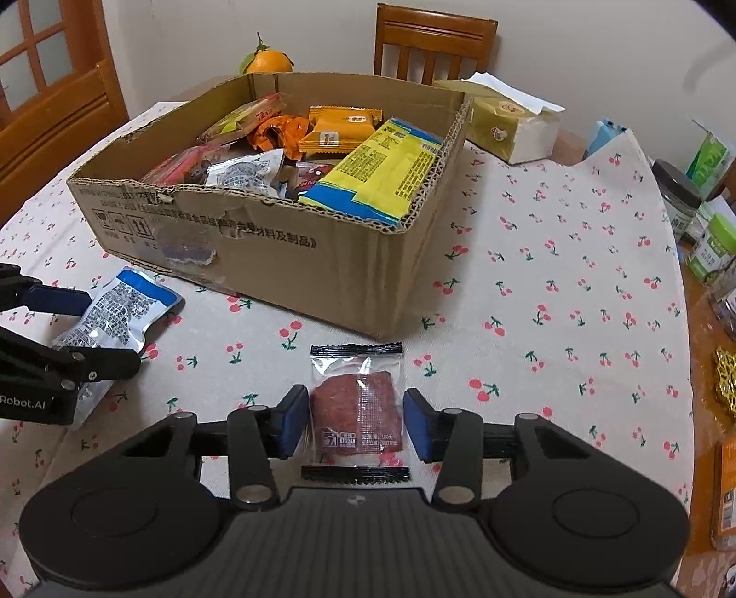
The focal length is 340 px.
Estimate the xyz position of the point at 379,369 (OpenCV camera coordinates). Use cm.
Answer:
(1.0, 2.4, 14.9)

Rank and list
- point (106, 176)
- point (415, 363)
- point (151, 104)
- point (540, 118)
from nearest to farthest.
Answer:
point (415, 363)
point (106, 176)
point (540, 118)
point (151, 104)

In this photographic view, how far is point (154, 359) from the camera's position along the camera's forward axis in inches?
6.92

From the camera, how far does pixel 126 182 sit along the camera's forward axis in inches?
5.92

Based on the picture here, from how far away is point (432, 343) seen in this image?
0.608 feet

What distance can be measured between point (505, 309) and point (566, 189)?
8.21 inches

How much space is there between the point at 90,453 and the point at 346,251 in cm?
17.9

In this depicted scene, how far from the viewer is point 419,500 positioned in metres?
0.055

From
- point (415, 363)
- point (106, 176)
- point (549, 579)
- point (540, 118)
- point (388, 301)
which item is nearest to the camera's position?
point (549, 579)

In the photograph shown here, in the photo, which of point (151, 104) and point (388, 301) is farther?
point (151, 104)

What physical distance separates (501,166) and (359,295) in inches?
10.14

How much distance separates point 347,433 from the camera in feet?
0.442

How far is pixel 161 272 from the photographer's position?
21.2 cm

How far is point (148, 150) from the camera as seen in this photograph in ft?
0.766

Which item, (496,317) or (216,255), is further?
(496,317)

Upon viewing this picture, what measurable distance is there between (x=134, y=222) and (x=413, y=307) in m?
0.182

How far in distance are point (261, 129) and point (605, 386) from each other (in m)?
0.338

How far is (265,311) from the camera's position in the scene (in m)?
0.196

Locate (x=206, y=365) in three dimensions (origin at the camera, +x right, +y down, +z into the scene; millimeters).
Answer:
(-82, 28, 175)

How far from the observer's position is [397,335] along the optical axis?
0.617ft

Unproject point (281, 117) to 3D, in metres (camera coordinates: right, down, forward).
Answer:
(-0.073, -0.195, 0.290)

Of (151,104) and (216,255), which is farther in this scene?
(151,104)

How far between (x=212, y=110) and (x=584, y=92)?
3.729 ft
